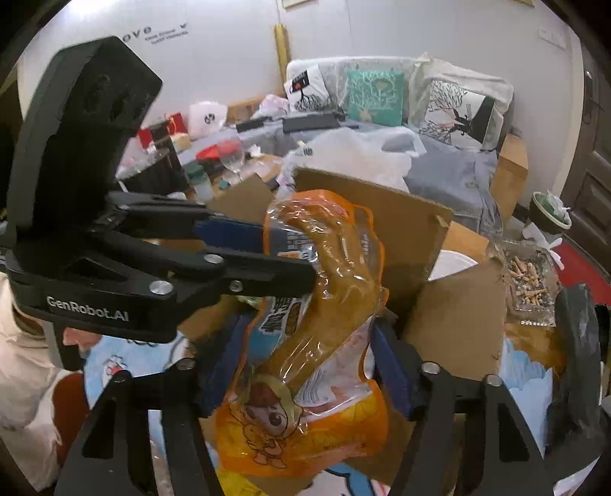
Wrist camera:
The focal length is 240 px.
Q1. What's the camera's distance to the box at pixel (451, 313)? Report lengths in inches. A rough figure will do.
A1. Depth: 5 in.

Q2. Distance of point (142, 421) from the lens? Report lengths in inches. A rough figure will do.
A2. Roughly 2 in from the viewpoint.

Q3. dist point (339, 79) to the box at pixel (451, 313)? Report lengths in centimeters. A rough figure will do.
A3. That's roughly 180 cm.

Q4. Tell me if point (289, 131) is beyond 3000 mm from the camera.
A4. no

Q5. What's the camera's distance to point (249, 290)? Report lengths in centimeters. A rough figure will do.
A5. It's about 10 cm away.

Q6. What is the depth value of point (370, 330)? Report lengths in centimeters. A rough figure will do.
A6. It's roughly 11 cm from the lens.

